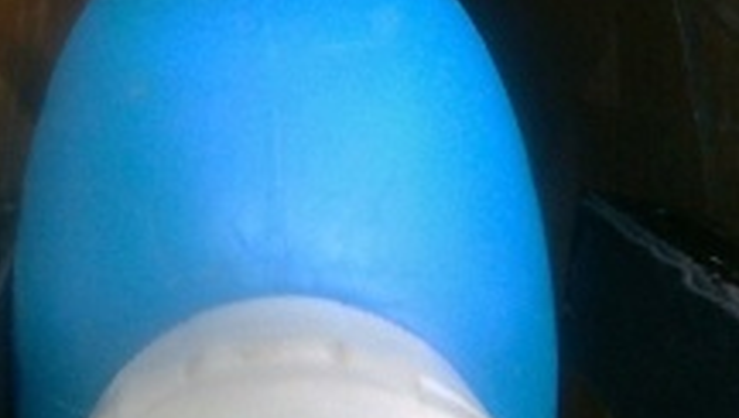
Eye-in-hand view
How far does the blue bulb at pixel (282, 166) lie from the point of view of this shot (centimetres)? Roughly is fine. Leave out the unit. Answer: 7
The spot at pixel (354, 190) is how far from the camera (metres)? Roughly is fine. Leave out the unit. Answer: 0.07
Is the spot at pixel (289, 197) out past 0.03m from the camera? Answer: yep
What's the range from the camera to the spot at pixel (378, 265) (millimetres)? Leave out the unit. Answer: 72
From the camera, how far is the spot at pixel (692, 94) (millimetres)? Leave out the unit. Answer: 98
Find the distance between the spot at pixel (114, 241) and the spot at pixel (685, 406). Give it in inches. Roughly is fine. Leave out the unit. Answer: 2
